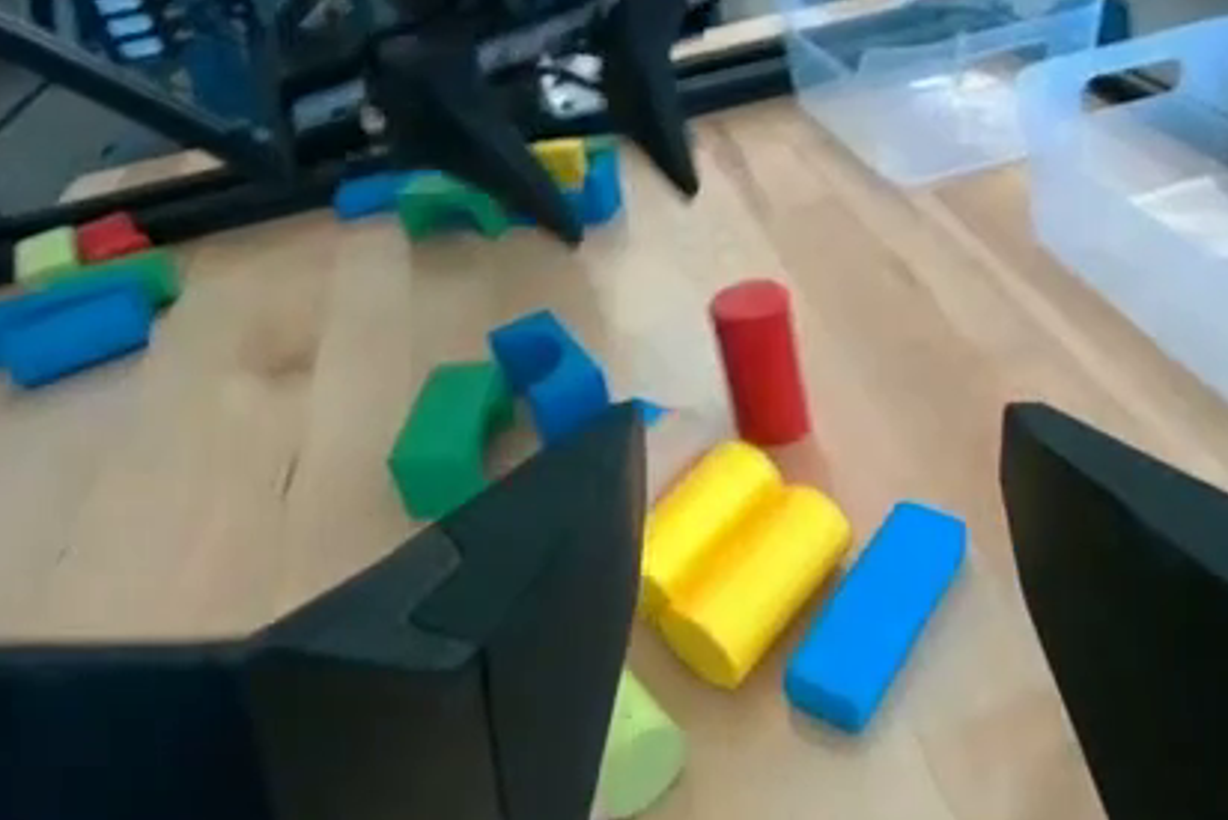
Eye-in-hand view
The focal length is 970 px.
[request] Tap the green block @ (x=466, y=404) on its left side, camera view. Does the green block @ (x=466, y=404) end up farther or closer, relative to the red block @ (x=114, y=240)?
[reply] farther
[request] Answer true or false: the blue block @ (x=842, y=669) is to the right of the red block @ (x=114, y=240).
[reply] true
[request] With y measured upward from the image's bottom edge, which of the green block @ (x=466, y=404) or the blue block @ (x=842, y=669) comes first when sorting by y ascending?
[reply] the blue block
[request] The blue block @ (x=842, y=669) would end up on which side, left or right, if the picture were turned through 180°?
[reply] left
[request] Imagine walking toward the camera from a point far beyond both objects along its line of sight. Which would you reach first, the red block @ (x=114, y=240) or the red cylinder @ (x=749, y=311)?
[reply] the red block
